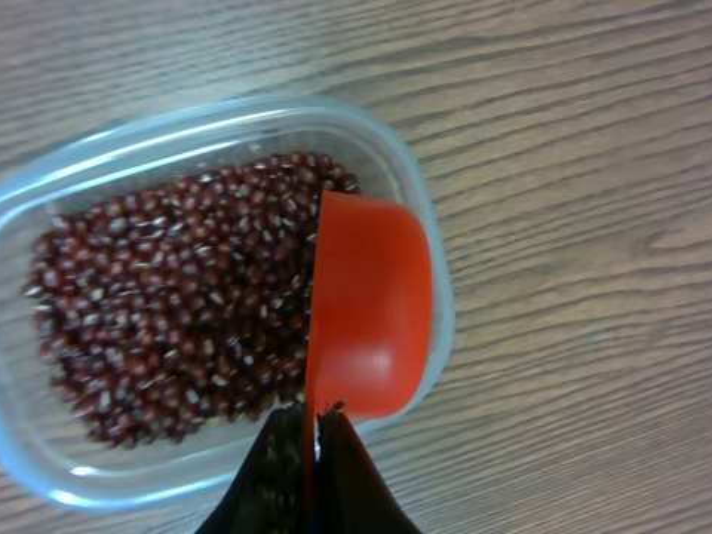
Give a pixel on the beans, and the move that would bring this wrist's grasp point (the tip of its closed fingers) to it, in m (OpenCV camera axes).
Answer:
(163, 325), offset (-0.064, -0.013, 0.078)

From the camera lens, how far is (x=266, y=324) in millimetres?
182

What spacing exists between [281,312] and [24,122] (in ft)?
0.46

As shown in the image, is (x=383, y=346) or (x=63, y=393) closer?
(x=383, y=346)

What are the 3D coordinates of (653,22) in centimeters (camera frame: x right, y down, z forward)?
(14.9, -12.3, 25.1)

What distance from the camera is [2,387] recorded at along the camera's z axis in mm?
146

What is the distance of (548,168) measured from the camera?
0.25 metres

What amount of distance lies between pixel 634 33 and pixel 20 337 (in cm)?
30.6

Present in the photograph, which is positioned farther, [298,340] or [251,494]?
[298,340]

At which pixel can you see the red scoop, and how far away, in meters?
[370,304], 0.114 meters

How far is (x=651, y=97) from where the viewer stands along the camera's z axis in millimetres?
256

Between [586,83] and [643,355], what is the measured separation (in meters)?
0.15

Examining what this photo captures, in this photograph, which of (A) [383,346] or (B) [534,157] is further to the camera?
(B) [534,157]

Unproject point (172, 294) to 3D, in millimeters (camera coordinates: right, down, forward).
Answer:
(-68, 10, 175)

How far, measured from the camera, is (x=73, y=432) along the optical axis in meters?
0.16

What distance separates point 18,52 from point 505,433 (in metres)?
0.30

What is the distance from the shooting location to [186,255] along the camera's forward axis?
0.18 m

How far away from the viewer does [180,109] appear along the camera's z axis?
0.21 meters

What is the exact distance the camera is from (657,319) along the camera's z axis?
0.908 ft
